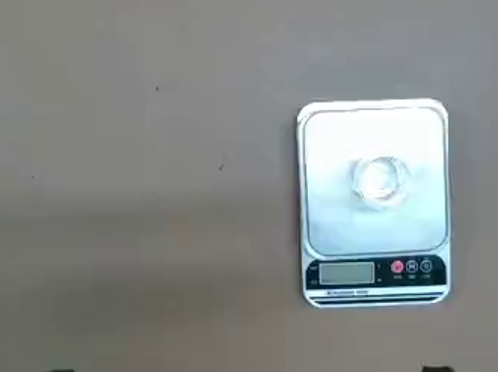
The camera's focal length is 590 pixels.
Tell me if the scale at pixel (373, 157) would slide into a 11 centimetres opening without touching the sides. (yes/no) no
What size is the scale at pixel (373, 157) along its longest edge? Tell me briefly. Roughly 20.1 centimetres.
